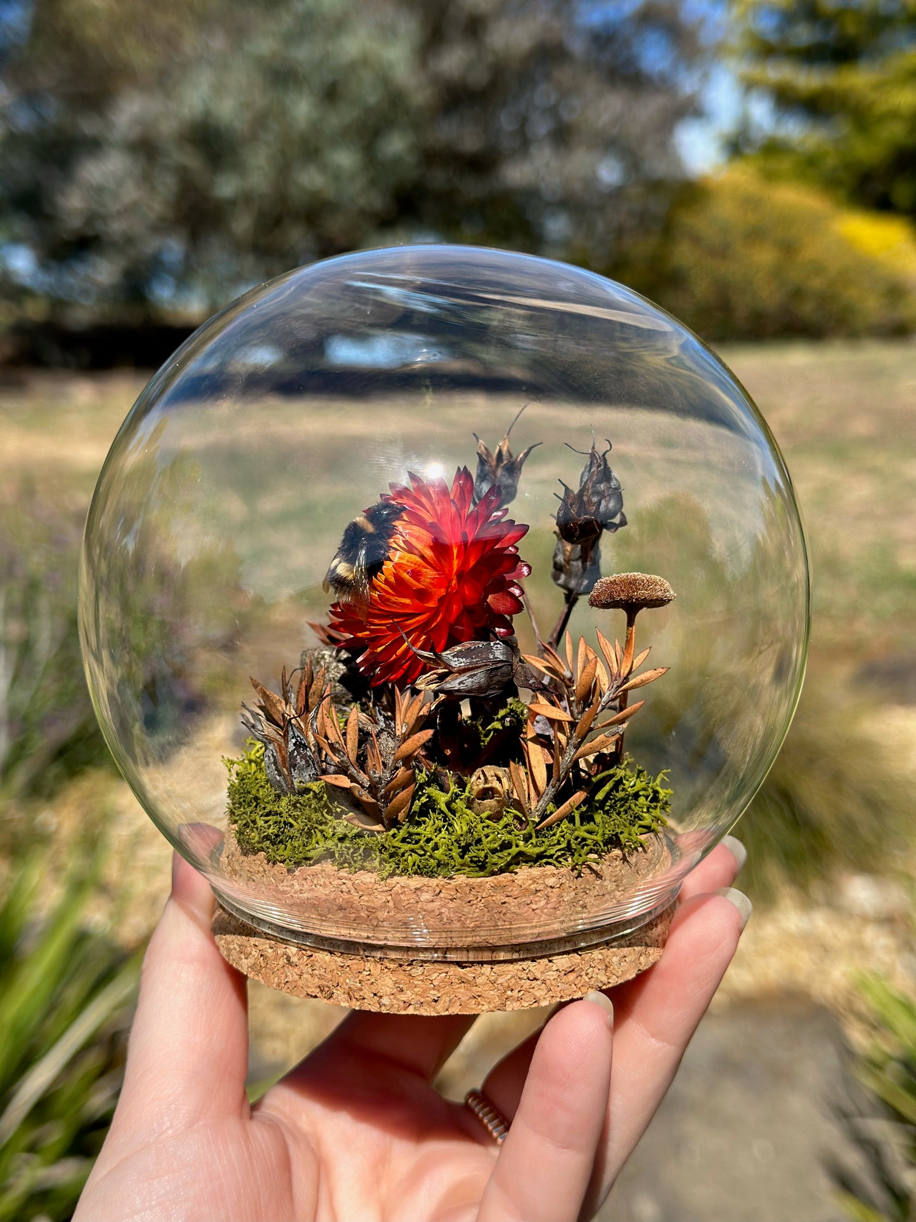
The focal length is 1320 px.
Kindly provide the distance between the dried foliage sprig at <577, 722> and the green moss at <440, 827>. (in cm) No need to be exact.

3 centimetres

What depth would a depth sensor at the camera report for the cork base?
A: 6 centimetres
B: 11 centimetres
C: 40 centimetres
D: 21 centimetres

D

Tell me the distance from the camera to the glass dome.
A: 21 centimetres
B: 42 centimetres

A

Where along the depth axis is the mushroom cap, counting from the camera?
A: 21 centimetres
B: 34 centimetres
C: 85 centimetres
D: 54 centimetres

A

In this picture, how far from the camera is the green moss?
A: 46 centimetres
B: 5 centimetres
C: 22 centimetres
D: 10 centimetres

C

I'd like the distance from the camera to the dried foliage sprig at <577, 722>.
A: 7 centimetres
B: 21 centimetres
C: 12 centimetres

B

